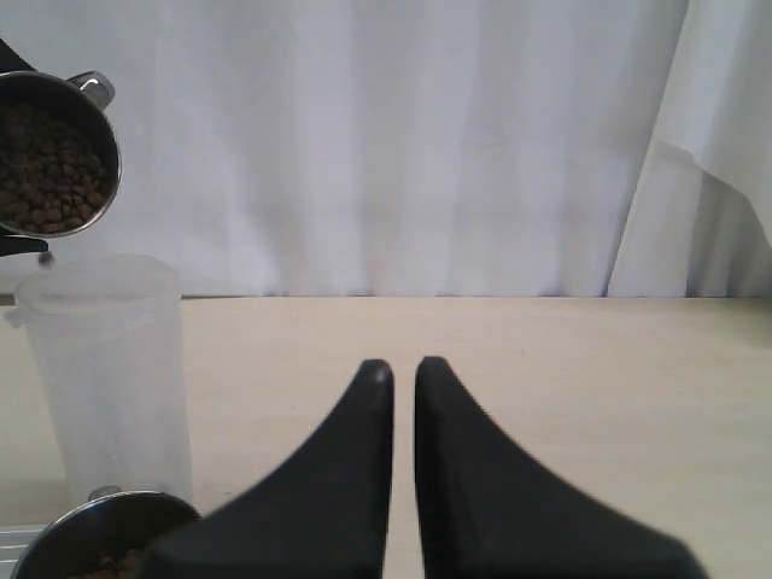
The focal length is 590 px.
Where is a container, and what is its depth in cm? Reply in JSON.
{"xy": [100, 319], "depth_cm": 30.1}
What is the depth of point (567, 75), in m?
0.638
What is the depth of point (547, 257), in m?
0.730
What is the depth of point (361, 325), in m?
0.673
